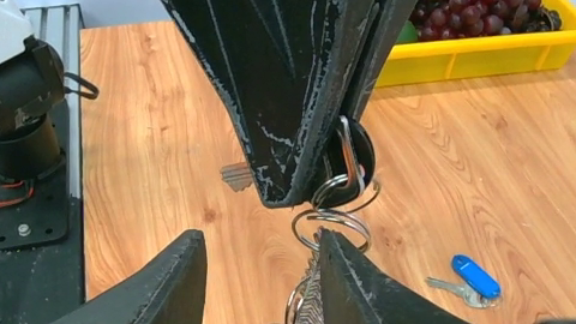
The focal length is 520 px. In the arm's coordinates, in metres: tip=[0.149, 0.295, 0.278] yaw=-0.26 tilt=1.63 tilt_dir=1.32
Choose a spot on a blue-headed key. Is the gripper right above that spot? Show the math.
Blue-headed key: pixel (474, 276)
Spot straight below the gripper: below the picture
Error right in the picture: about 0.198 m
Error up in the picture: about 0.158 m
Picture right, in the arm's axes = (cos(yaw), sin(yaw)) = (cos(-0.26), sin(-0.26)) = (0.966, -0.257)
Picture up, in the arm's axes = (-sin(yaw), cos(yaw)) = (0.257, 0.966)
Move = error right * picture right + error up * picture up = 0.198 * (0.966, -0.257) + 0.158 * (0.257, 0.966) = (0.232, 0.102) m
Goal = tip + move = (0.149, 0.295) + (0.232, 0.102) = (0.381, 0.397) m
Length of the move = sqrt(0.232^2 + 0.102^2) = 0.253 m
Lined up (within 0.02 m)? 0.253 >= 0.02, so no
